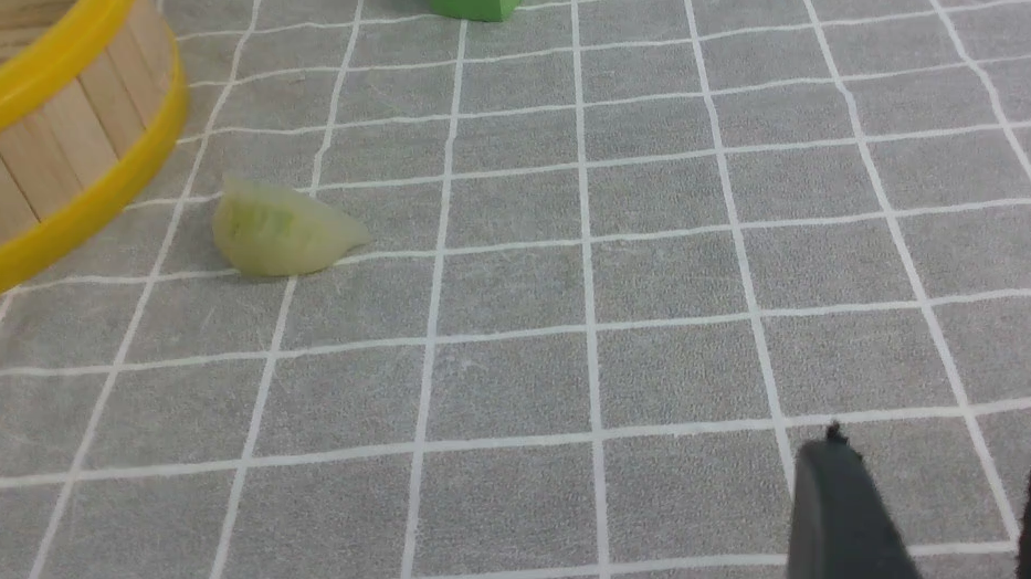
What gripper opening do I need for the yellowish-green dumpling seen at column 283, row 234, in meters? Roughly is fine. about 0.03 meters
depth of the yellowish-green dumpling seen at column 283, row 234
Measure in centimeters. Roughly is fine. about 33 centimeters
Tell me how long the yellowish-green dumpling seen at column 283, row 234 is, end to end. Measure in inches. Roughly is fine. about 2 inches
